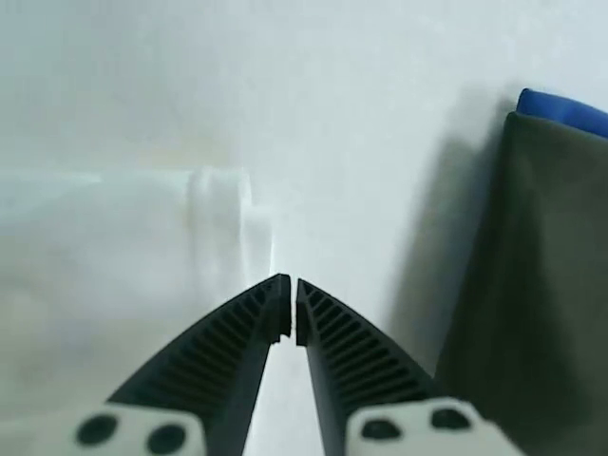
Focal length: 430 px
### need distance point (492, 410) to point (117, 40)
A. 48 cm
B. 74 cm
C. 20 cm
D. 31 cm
C

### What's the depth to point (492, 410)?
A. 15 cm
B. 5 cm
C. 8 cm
A

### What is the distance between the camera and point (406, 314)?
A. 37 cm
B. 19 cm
B

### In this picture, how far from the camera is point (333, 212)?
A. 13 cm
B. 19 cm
B

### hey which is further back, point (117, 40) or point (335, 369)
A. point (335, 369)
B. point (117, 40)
B

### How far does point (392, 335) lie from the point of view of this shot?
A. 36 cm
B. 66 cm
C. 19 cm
C

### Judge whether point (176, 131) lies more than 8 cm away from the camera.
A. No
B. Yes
B

